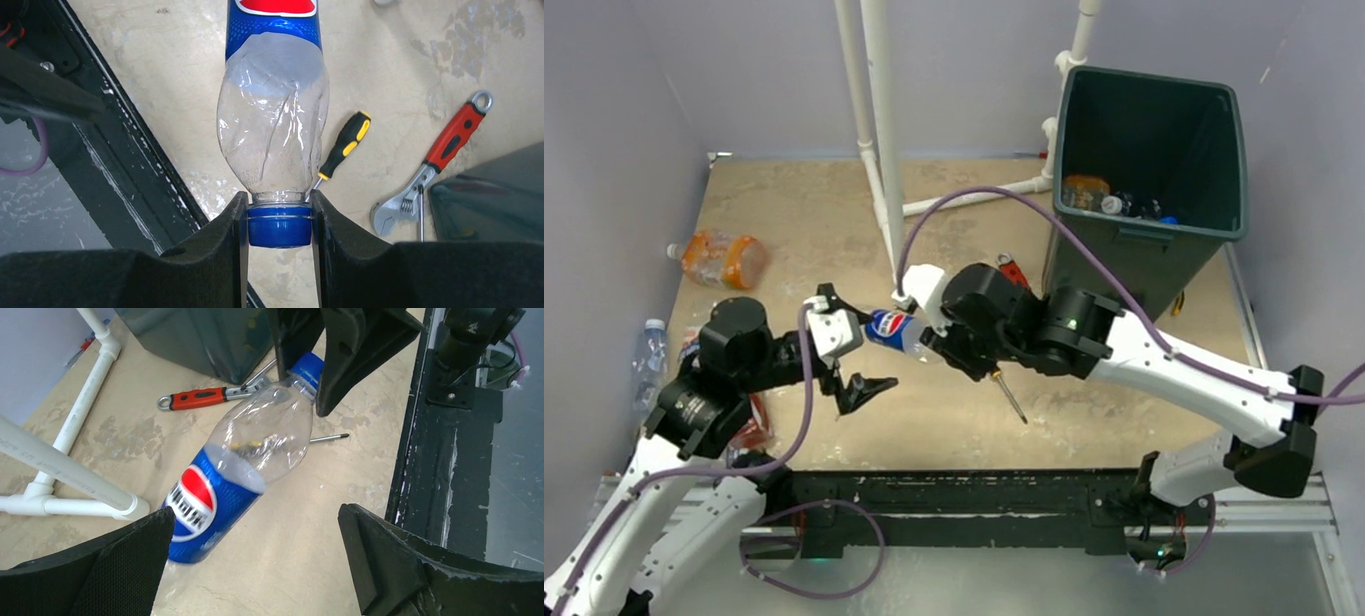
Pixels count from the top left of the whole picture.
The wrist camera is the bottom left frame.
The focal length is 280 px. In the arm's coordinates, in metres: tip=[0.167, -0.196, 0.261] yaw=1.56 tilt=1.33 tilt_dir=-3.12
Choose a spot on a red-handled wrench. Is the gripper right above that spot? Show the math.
Red-handled wrench: at (198, 398)
Spot straight below the gripper: (297, 569)
Error right in the image ≈ -0.169 m
Error up in the image ≈ 0.294 m
Image right, in the arm's axes = (cos(yaw), sin(yaw)) = (cos(1.56), sin(1.56)) = (0.011, 1.000)
Image up, in the arm's axes = (-sin(yaw), cos(yaw)) = (-1.000, 0.011)
Move = error right * image right + error up * image up = -0.169 * (0.011, 1.000) + 0.294 * (-1.000, 0.011) = (-0.296, -0.166) m
New position = tip + move = (0.167, -0.196) + (-0.296, -0.166) = (-0.129, -0.362) m
Length of the move = sqrt((-0.296)^2 + (-0.166)^2) = 0.339 m
Lined up (within 0.02 m)? 0.339 >= 0.02, so no
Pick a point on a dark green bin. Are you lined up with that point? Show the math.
Dark green bin: at (192, 334)
Spot straight below the gripper: (297, 569)
Error right in the image ≈ -0.140 m
Error up in the image ≈ 0.327 m
Image right, in the arm's axes = (cos(yaw), sin(yaw)) = (cos(1.56), sin(1.56)) = (0.011, 1.000)
Image up, in the arm's axes = (-sin(yaw), cos(yaw)) = (-1.000, 0.011)
Move = error right * image right + error up * image up = -0.140 * (0.011, 1.000) + 0.327 * (-1.000, 0.011) = (-0.329, -0.136) m
New position = tip + move = (0.167, -0.196) + (-0.329, -0.136) = (-0.162, -0.332) m
Length of the move = sqrt((-0.329)^2 + (-0.136)^2) = 0.356 m
Lined up (within 0.02 m)? 0.356 >= 0.02, so no
